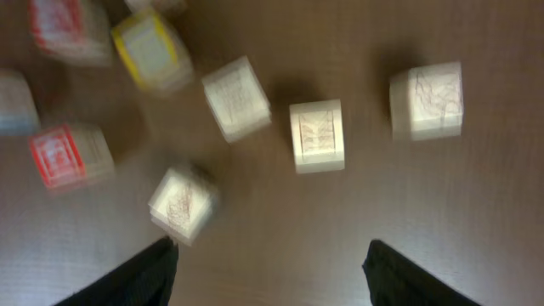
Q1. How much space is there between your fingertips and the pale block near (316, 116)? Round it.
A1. 0.09 m

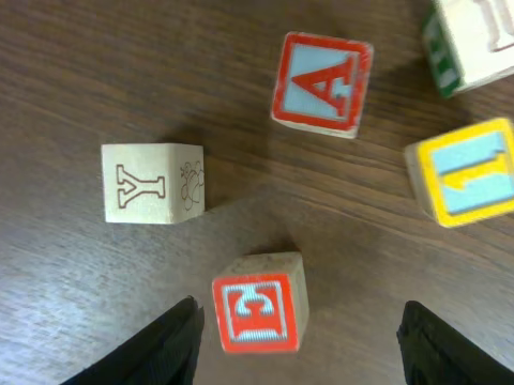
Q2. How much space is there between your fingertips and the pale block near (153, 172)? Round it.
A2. 0.08 m

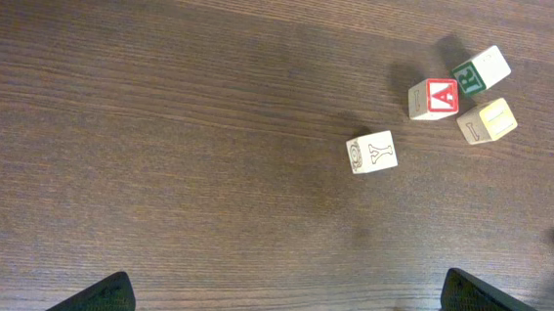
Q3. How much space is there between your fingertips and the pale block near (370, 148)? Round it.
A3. 0.19 m

